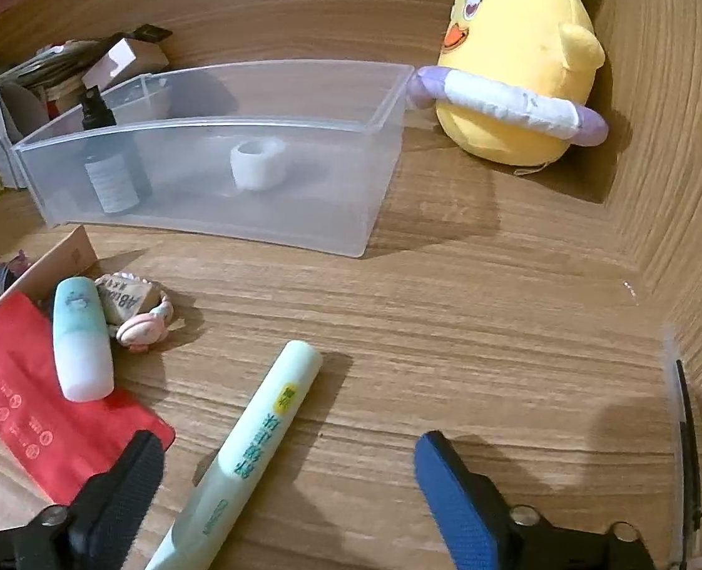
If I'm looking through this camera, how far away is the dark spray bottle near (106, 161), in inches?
Around 7.3 in.
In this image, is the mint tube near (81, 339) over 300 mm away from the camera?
No.
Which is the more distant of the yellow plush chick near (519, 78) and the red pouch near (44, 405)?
The yellow plush chick.
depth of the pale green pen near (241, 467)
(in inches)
Around 4.0 in.
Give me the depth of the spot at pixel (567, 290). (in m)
Around 0.187 m.
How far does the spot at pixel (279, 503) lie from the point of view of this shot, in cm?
Around 10.6 cm.
